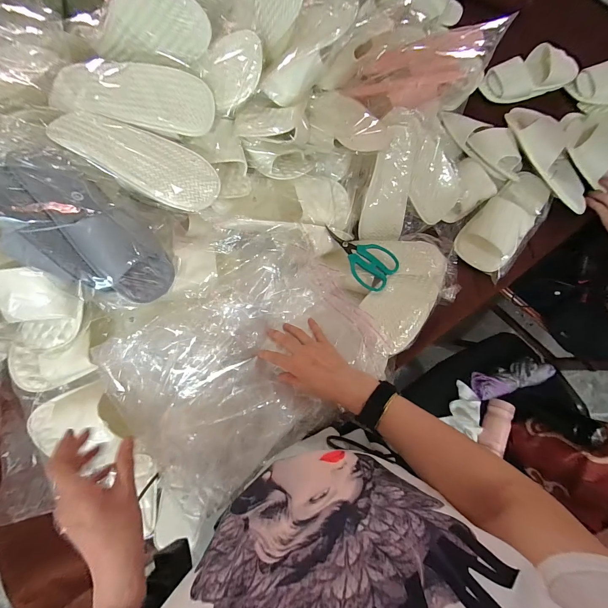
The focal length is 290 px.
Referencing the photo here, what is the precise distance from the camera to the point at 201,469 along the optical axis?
418 mm

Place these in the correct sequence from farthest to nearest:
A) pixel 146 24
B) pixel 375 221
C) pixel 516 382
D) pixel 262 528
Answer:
1. pixel 516 382
2. pixel 375 221
3. pixel 146 24
4. pixel 262 528

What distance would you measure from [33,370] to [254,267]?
36.0 cm

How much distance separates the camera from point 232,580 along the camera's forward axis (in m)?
0.209

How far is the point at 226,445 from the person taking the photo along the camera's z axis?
1.395 ft

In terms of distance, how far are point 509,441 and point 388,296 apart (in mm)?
649

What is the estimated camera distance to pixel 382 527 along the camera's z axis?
214mm

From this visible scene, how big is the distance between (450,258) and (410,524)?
0.505m

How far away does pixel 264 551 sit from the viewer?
0.233 m

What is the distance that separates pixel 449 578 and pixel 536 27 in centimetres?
139.9

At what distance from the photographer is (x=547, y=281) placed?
91.8cm

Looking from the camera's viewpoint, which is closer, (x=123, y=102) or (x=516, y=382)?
(x=123, y=102)

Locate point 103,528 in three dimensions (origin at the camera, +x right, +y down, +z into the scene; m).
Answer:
(-0.195, 0.219, 0.286)

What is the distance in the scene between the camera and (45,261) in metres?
0.351

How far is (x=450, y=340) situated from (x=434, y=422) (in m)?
1.011

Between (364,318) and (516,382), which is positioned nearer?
(364,318)

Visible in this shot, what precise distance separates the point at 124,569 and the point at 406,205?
67.9 centimetres

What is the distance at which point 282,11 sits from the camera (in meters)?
0.440

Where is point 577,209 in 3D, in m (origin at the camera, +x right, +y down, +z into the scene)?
(0.593, -0.204, 0.637)

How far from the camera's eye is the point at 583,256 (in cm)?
80.8

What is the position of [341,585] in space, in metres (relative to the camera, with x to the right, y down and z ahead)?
(0.025, 0.185, 0.193)

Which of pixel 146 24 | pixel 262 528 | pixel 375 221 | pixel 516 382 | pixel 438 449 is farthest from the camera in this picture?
pixel 516 382

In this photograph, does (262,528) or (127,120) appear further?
(127,120)
